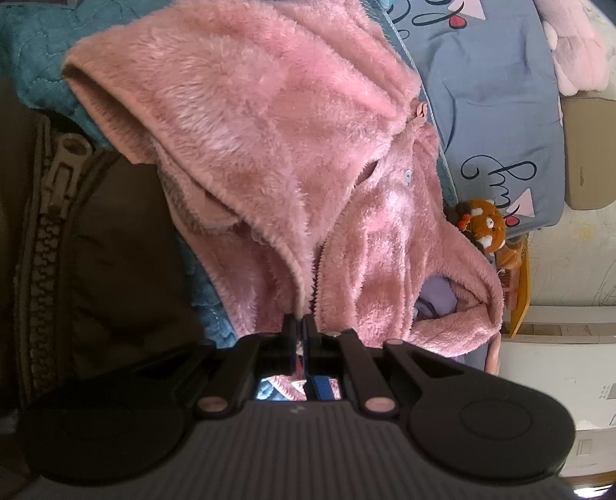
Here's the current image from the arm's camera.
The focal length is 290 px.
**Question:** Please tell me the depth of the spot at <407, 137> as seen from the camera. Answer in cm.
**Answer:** 38.9 cm

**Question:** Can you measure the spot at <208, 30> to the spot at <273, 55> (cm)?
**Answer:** 6.5 cm

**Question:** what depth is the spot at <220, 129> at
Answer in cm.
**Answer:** 11.0 cm

